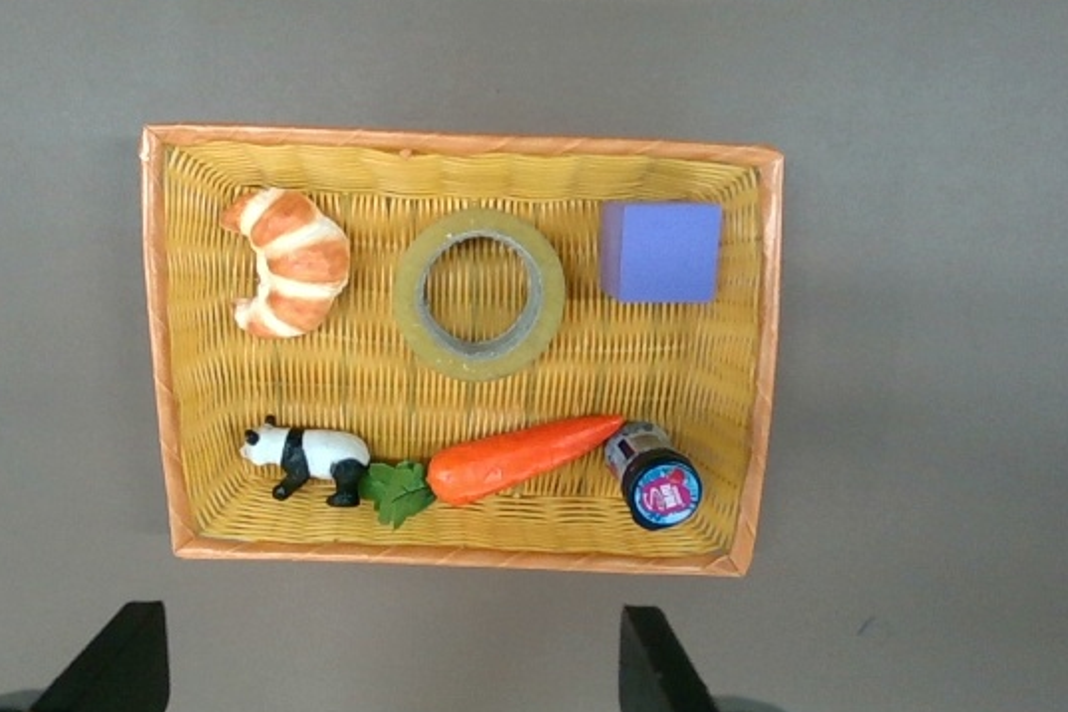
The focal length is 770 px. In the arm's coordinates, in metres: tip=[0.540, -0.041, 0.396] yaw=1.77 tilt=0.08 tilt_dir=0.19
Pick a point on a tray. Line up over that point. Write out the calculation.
Tray: pixel (456, 140)
Where the gripper would land: (426, 368)
Error right in the picture ≈ 0.022 m
Error up in the picture ≈ 0.144 m
Picture right, in the arm's axes = (cos(yaw), sin(yaw)) = (cos(1.77), sin(1.77)) = (-0.198, 0.980)
Picture up, in the arm's axes = (-sin(yaw), cos(yaw)) = (-0.980, -0.198)
Move = error right × picture right + error up × picture up = 0.022 × (-0.198, 0.980) + 0.144 × (-0.980, -0.198) = (-0.145, -0.007) m
New position = tip + move = (0.540, -0.041) + (-0.145, -0.007) = (0.395, -0.048) m
Distance to move = √((-0.145)² + (-0.007)²) = 0.145 m
Lined up already (within 0.02 m)? 0.145 ≥ 0.02, so no
